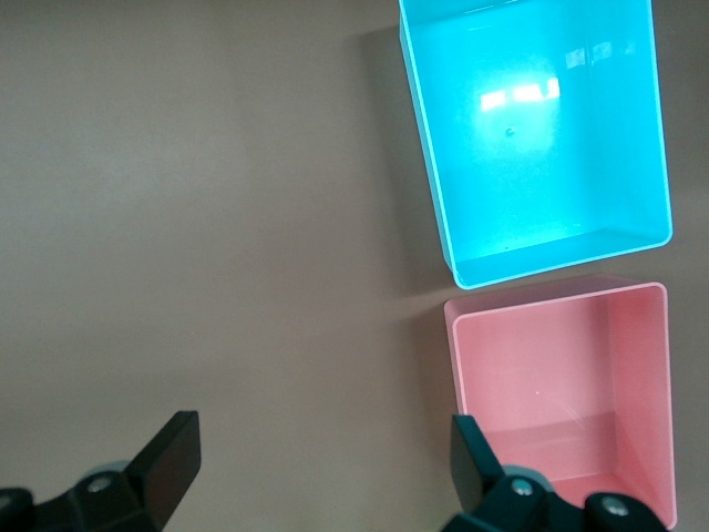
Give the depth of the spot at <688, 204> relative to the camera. Its depth is about 54.9 cm.
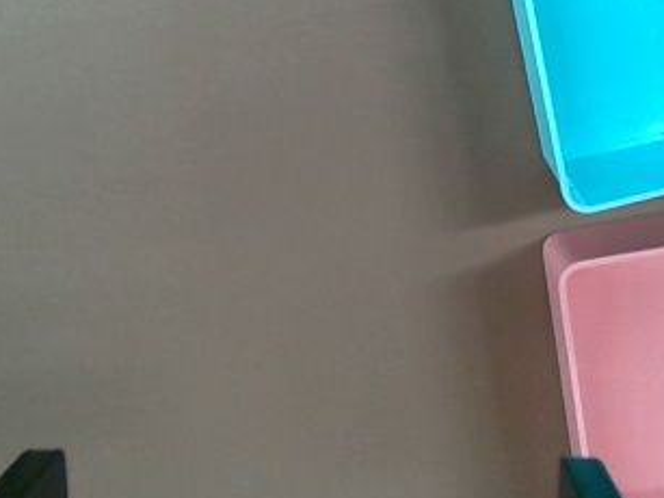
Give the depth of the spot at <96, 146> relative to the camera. Its depth is about 57.3 cm.
